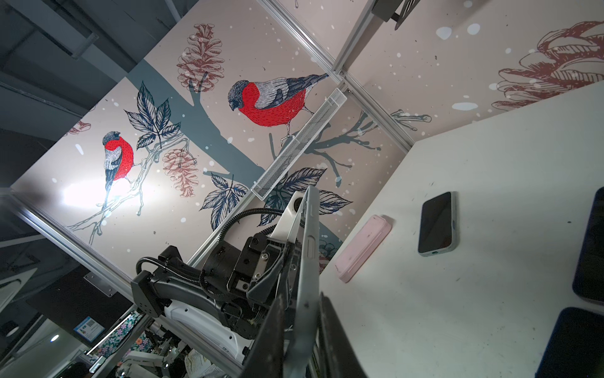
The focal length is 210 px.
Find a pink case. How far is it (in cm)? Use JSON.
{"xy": [374, 231], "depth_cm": 59.6}
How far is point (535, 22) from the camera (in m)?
0.395
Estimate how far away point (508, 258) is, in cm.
31.0
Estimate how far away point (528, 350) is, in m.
0.235
